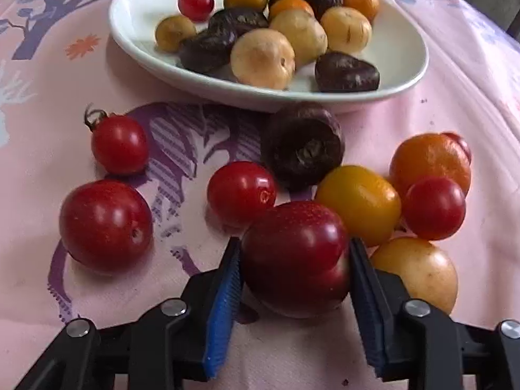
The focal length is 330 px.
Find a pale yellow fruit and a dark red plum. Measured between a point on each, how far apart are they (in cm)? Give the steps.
Pale yellow fruit: at (421, 274), depth: about 11.6 cm
Dark red plum: at (297, 268), depth: about 9.9 cm
Gap across the image: about 5.0 cm
Depth gap = 11.6 - 9.9 = 1.7 cm
Total distance = sqrt(gap across the image^2 + depth gap^2) = sqrt(5.0^2 + 1.7^2) = 5.3 cm
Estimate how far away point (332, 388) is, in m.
0.107
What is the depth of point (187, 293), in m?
0.089
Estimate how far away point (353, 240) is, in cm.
11.7
